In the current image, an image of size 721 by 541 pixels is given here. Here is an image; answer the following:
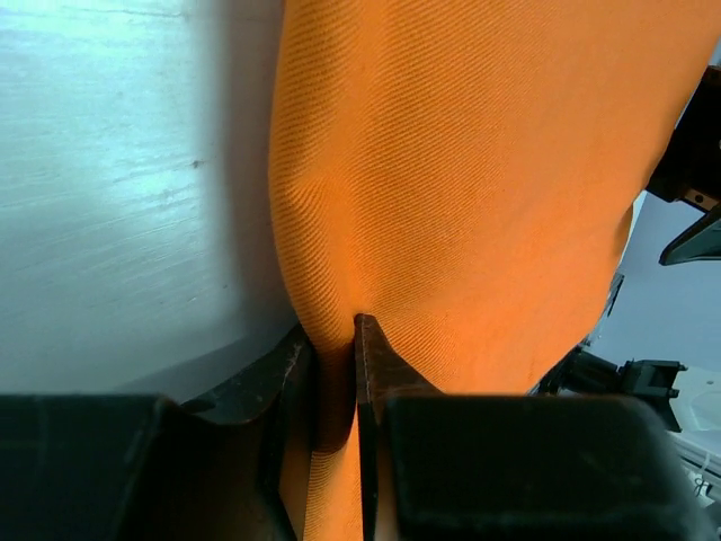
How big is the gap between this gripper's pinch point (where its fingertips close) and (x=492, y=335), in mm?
114

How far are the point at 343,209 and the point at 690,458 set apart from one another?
1.098m

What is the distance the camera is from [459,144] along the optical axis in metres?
0.143

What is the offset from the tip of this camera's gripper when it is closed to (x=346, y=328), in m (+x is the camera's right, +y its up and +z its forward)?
(0.004, 0.001, -0.023)

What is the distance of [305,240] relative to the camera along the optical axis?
110 millimetres

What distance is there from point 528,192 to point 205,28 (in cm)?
15.0

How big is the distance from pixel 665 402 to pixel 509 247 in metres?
0.507

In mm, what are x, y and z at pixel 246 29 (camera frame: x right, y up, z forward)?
(-23, 53, 95)

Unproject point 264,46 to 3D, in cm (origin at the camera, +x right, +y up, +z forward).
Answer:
(-2.0, 5.2, 10.0)

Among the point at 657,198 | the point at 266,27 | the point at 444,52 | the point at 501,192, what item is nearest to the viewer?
the point at 266,27

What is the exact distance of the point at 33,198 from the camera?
0.077 m

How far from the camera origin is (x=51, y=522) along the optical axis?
29mm

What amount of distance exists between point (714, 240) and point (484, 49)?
0.823ft

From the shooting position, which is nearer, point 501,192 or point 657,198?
point 501,192

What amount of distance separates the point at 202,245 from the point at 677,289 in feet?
3.018

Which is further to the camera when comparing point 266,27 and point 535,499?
point 266,27

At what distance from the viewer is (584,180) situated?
9.24 inches

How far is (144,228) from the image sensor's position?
0.309ft

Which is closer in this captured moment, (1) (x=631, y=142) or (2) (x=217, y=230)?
(2) (x=217, y=230)

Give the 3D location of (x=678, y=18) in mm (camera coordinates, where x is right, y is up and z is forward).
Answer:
(171, 134, 229)

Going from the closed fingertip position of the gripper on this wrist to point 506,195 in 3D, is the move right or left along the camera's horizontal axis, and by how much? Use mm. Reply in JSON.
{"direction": "right", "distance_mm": 68}

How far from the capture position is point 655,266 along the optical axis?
2.593 ft

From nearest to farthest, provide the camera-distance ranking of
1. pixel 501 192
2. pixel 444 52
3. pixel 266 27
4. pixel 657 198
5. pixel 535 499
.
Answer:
1. pixel 535 499
2. pixel 266 27
3. pixel 444 52
4. pixel 501 192
5. pixel 657 198

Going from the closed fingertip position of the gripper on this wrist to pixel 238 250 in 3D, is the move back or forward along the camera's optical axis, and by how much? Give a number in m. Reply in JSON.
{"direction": "back", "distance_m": 0.034}

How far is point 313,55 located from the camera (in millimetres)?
94

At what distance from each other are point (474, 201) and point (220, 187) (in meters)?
0.096

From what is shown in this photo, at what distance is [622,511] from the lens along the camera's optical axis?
29mm
